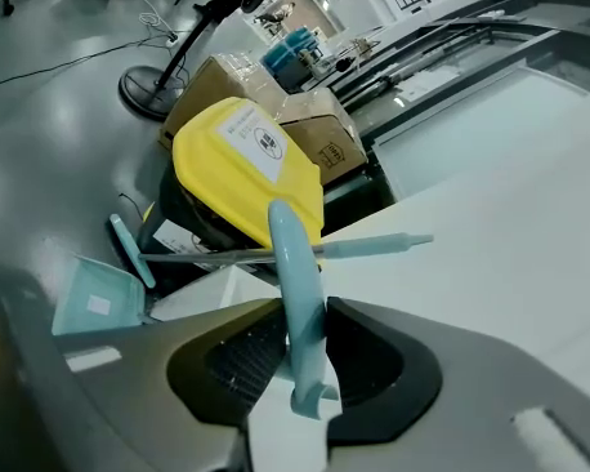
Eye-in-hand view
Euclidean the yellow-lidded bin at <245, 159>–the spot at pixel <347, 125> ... 24 in
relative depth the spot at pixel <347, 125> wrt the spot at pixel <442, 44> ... -12 in
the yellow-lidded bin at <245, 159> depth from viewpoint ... 13 in
